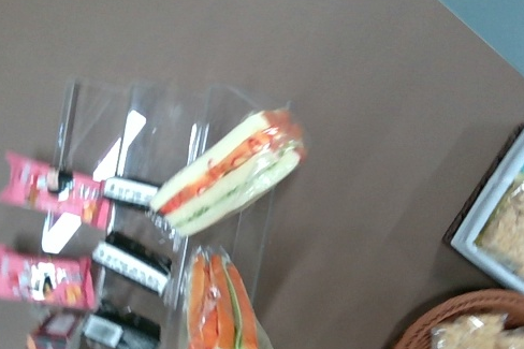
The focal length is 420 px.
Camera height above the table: 538 mm
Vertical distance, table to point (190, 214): 176 mm
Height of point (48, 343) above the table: 111 mm
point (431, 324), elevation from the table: 56 mm
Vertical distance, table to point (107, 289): 21 mm
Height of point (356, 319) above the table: 0 mm
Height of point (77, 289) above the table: 64 mm
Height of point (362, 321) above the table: 0 mm
